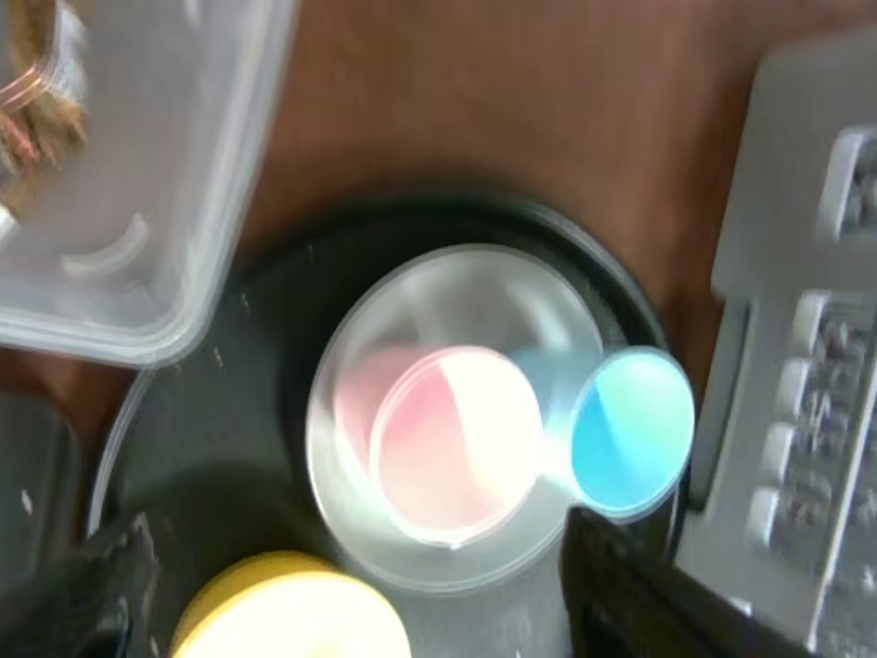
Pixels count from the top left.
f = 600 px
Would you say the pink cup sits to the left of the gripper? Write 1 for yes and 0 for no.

0

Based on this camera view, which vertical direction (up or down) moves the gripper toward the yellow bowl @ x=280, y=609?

Down.

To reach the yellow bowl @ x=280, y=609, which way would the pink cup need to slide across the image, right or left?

Left.

